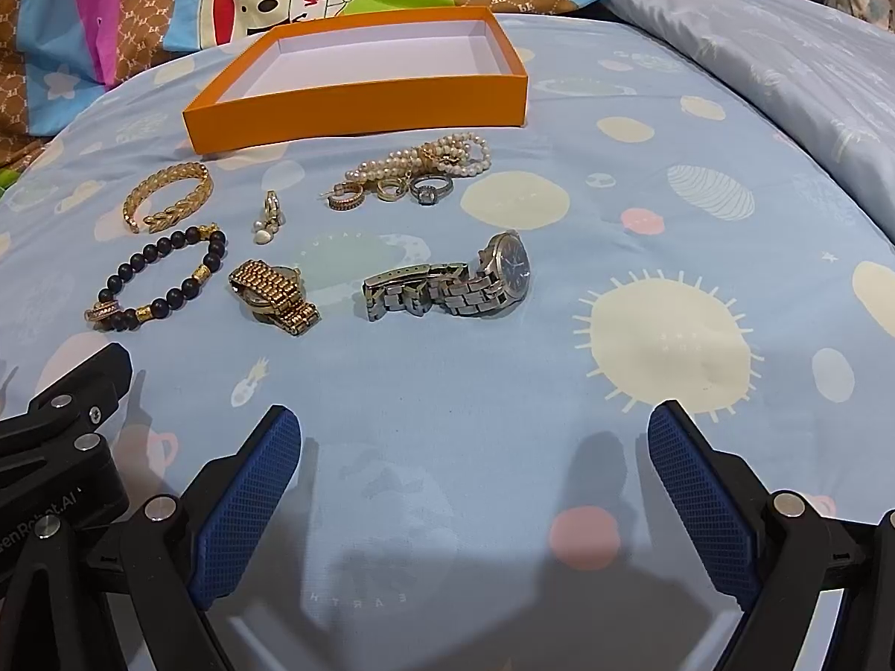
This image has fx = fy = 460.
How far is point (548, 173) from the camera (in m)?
0.222
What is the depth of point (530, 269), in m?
0.175
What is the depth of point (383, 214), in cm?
20.0
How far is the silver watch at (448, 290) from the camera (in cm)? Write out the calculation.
Real size: about 6.1 cm
Edges: (369, 317), (529, 263)
Size in pixels = sqrt((529 - 369)^2 + (317 - 263)^2) = 169 px
Depth = focal length * real size / size in pixels = 460 * 6.1 / 169 = 16.6 cm
